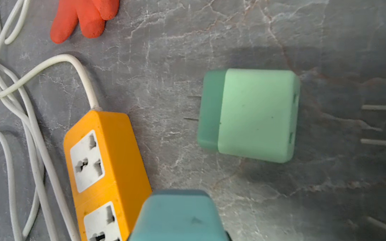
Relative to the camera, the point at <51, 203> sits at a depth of 9.8 inches.
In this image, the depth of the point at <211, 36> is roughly 6.4 inches.
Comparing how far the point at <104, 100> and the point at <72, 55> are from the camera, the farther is the point at <72, 55>.
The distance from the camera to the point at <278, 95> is 4.4 inches.
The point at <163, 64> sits 7.1 inches from the camera.
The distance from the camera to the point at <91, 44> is 9.1 inches.
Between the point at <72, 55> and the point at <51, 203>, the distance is 5.9 inches.
